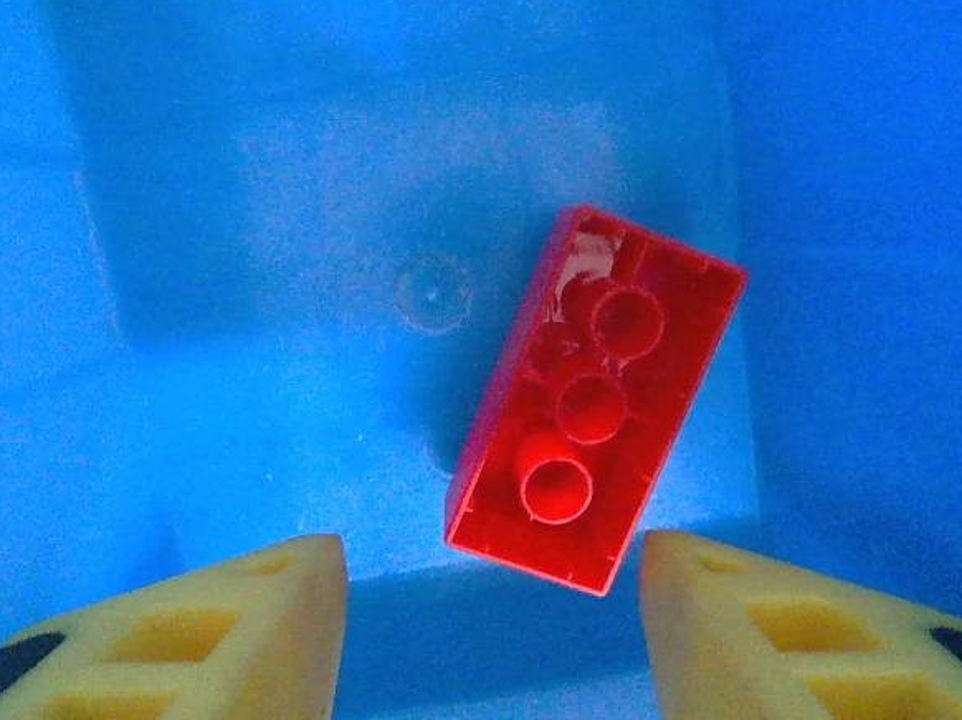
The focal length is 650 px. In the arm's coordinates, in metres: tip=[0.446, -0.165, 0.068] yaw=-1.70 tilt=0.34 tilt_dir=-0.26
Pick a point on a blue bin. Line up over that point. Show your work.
Blue bin: pixel (261, 167)
Where the gripper would land: (482, 490)
Error right in the picture ≈ -0.042 m
Error up in the picture ≈ 0.062 m
Picture right, in the arm's axes = (cos(yaw), sin(yaw)) = (cos(-1.70), sin(-1.70)) = (-0.129, -0.992)
Picture up, in the arm's axes = (-sin(yaw), cos(yaw)) = (0.992, -0.129)
Move = error right × picture right + error up × picture up = -0.042 × (-0.129, -0.992) + 0.062 × (0.992, -0.129) = (0.067, 0.034) m
New position = tip + move = (0.446, -0.165) + (0.067, 0.034) = (0.513, -0.131) m
Distance to move = √(0.067² + 0.034²) = 0.075 m
Lined up to begin with (within 0.02 m)? 0.075 ≥ 0.02, so no
